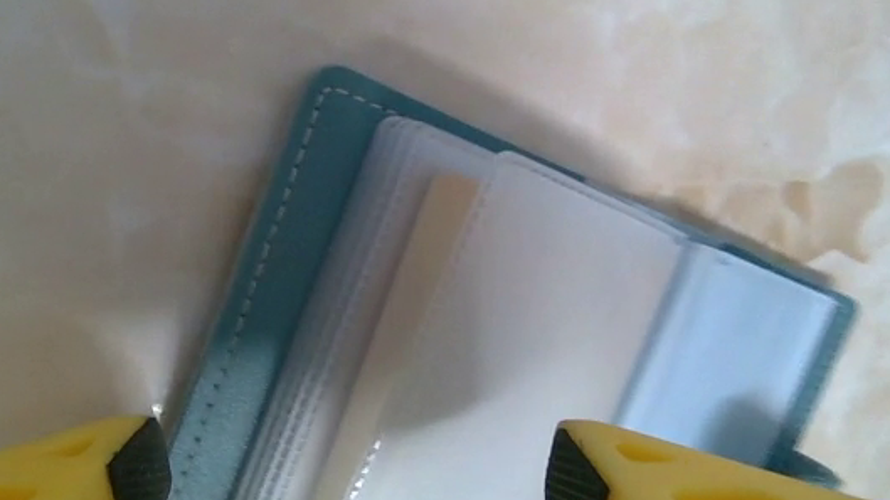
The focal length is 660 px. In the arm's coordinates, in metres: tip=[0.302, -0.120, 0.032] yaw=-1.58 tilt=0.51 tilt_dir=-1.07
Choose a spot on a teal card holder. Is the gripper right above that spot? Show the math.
Teal card holder: at (264, 270)
Spot straight below the gripper: (306, 390)
Offset right in the image ≈ -0.006 m
Offset up in the image ≈ 0.022 m
Image right, in the arm's axes = (cos(yaw), sin(yaw)) = (cos(-1.58), sin(-1.58)) = (-0.009, -1.000)
Image up, in the arm's axes = (-sin(yaw), cos(yaw)) = (1.000, -0.009)
Move = offset right * image right + offset up * image up = -0.006 * (-0.009, -1.000) + 0.022 * (1.000, -0.009) = (0.022, 0.006) m
New position = tip + move = (0.302, -0.120) + (0.022, 0.006) = (0.324, -0.114) m
Distance to move = sqrt(0.022^2 + 0.006^2) = 0.023 m
Lined up (within 0.02 m)? 0.023 >= 0.02, so no
